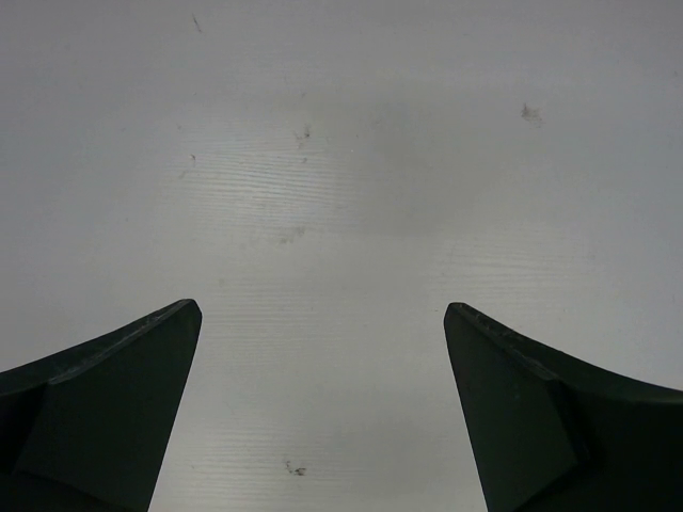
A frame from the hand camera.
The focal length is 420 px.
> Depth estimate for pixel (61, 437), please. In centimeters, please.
It's 7.6 cm away.
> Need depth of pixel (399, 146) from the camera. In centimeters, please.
34.9 cm, roughly.
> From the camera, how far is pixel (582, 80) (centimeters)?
Maybe 36.0 cm.
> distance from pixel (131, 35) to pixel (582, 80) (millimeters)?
My estimate is 387 mm.
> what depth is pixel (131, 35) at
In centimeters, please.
Estimated at 34.4 cm.
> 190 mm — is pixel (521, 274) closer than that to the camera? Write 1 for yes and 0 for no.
0
